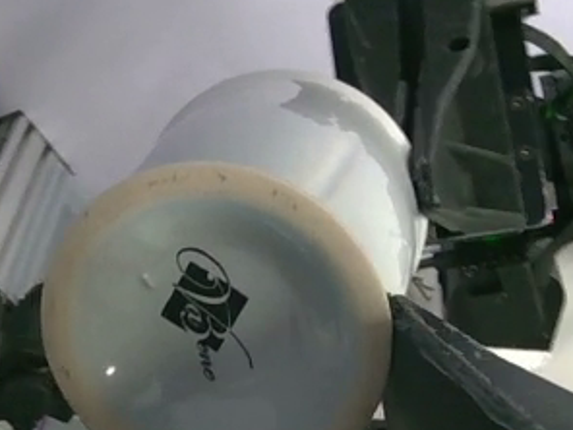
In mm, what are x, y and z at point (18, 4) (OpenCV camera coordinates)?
(-238, -187, 653)

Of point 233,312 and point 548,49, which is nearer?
point 233,312

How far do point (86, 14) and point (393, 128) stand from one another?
0.520 m

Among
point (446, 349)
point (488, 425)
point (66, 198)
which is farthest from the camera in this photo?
point (66, 198)

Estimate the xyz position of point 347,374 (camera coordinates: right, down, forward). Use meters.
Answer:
(0.010, 0.028, 0.135)

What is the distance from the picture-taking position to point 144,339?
0.457 feet

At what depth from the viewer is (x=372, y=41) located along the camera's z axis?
0.280 meters

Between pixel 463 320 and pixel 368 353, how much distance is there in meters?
0.293

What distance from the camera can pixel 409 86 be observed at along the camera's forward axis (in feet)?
0.860

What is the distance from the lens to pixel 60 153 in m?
0.777

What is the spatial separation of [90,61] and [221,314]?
0.606 metres

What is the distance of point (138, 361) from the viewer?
140 millimetres

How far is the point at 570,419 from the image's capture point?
87 mm

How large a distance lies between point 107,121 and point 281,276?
647mm

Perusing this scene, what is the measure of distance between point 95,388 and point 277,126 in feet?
0.223

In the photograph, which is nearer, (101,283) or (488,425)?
(488,425)

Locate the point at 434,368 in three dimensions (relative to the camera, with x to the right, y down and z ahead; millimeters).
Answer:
(21, 22, 111)

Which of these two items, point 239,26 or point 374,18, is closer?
point 374,18

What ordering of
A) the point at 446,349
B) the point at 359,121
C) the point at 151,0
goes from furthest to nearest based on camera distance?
the point at 151,0 → the point at 359,121 → the point at 446,349

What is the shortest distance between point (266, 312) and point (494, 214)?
137 mm

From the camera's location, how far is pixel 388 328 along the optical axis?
0.134 m

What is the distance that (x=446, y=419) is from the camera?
4.17 inches

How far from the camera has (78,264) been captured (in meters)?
0.136
